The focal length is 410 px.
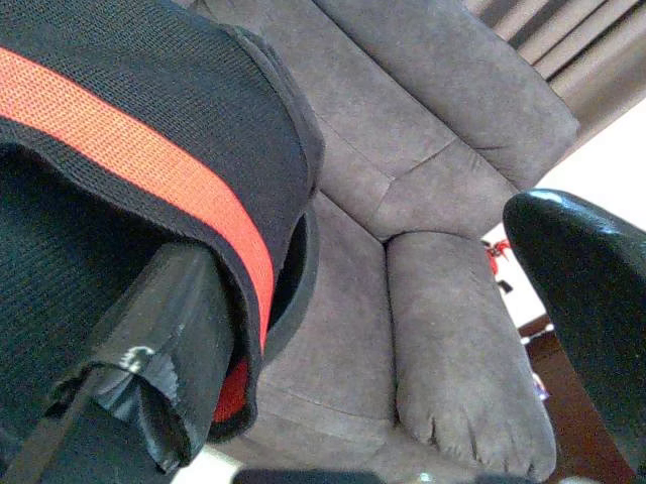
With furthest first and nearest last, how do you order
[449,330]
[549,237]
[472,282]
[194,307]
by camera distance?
[472,282]
[449,330]
[549,237]
[194,307]

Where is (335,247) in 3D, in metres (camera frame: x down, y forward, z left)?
(0.019, 0.824, -0.025)

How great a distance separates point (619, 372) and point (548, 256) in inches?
1.07

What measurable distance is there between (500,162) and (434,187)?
175 mm

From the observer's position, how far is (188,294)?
0.208ft

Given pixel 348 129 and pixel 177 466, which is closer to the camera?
pixel 177 466

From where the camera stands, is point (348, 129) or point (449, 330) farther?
point (348, 129)

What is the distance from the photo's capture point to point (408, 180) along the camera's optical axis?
94.6cm

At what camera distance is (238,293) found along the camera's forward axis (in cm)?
7.8

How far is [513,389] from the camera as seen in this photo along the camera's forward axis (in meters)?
0.685

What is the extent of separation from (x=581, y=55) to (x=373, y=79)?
0.623m

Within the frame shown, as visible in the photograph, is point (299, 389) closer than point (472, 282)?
Yes

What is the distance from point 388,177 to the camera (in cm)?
93.6

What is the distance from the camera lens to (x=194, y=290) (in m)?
0.065

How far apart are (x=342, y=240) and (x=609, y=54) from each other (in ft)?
2.800

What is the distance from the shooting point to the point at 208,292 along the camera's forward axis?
6.9cm

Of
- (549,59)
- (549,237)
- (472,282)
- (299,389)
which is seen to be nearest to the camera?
(549,237)

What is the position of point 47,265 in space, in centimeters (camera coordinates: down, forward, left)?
(0.6, 8.2, 5.5)

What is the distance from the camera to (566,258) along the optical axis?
8.0 centimetres

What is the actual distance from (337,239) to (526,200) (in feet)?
2.486

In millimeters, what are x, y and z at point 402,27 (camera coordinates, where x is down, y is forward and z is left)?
(-443, 860, -166)

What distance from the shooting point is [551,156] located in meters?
0.987

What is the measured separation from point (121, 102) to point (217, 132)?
22 millimetres
